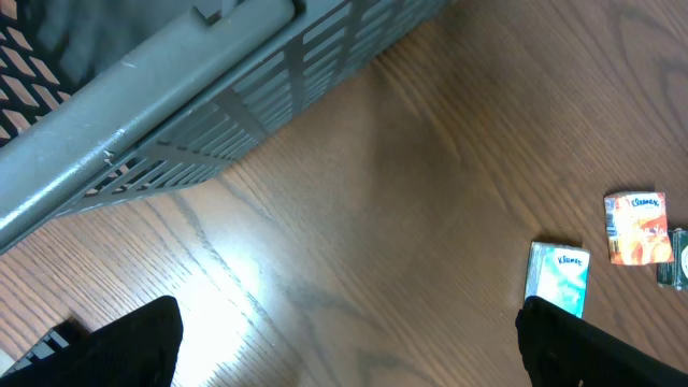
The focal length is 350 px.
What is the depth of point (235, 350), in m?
0.344
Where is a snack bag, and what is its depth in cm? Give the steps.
Pixel: (636, 209)
Opposite edges: (635, 192), (641, 263)
Apparent size = sqrt((641 - 635)^2 + (263 - 192)^2) = 71 px
True size ≈ 7.3 cm
Depth = focal length * true size / apparent size = 350 * 7.3 / 71 = 36.0 cm
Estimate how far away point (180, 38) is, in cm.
10.8
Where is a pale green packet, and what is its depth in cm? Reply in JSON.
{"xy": [557, 262], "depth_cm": 34.4}
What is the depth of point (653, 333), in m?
0.385
